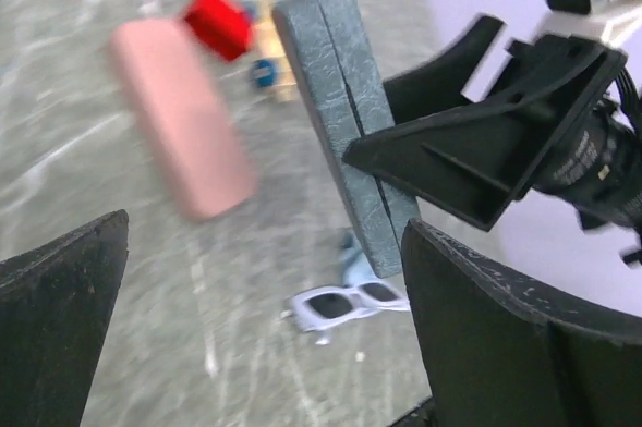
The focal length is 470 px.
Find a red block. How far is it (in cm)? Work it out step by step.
Position in the image: (214, 17)
Endpoints: (202, 43), (239, 6)
Size in the image = sqrt((239 - 202)**2 + (43 - 6)**2) = 52 px
True size ~ 4.9 cm
Depth = focal length * true size / size in the image = 470 * 4.9 / 52 = 44.3 cm
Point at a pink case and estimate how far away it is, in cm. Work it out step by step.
Position in the image: (169, 88)
Endpoints: (138, 21), (227, 209)
Size in the image = sqrt((227 - 138)**2 + (209 - 21)**2) = 208 px
True size ~ 16.1 cm
Depth = focal length * true size / size in the image = 470 * 16.1 / 208 = 36.4 cm
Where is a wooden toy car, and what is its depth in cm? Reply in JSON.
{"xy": [271, 73], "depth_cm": 46.0}
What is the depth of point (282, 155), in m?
0.477
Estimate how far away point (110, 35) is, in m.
0.351
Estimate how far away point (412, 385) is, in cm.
51.2
